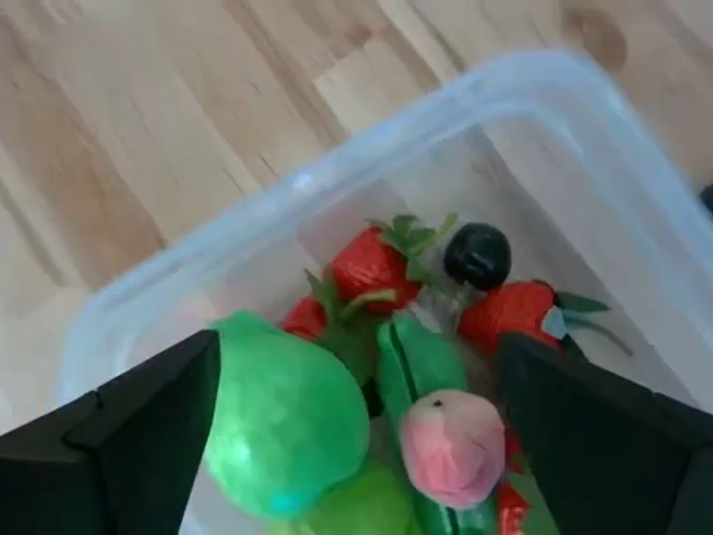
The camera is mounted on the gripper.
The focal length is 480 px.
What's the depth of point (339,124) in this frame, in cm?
19.4 centimeters from the camera.
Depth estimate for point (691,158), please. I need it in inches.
Approximately 7.9 inches.
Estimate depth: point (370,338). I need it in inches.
Depth: 6.6 inches.
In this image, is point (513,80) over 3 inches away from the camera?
yes
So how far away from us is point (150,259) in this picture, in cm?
Around 18.4 centimeters.
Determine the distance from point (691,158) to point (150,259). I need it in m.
~0.219 meters
